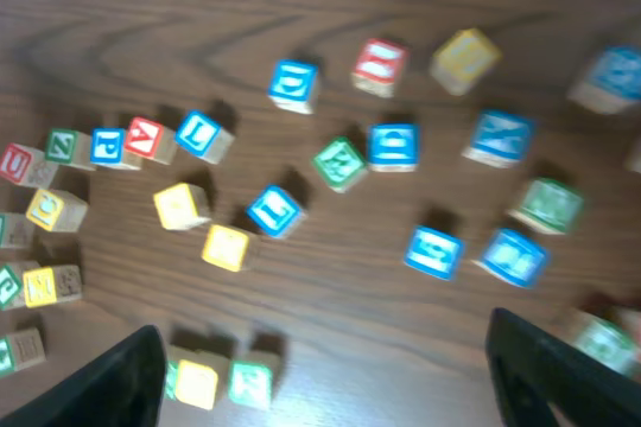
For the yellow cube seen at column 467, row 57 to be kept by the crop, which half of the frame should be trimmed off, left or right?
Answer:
left
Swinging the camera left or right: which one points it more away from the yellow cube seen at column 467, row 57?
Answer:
left
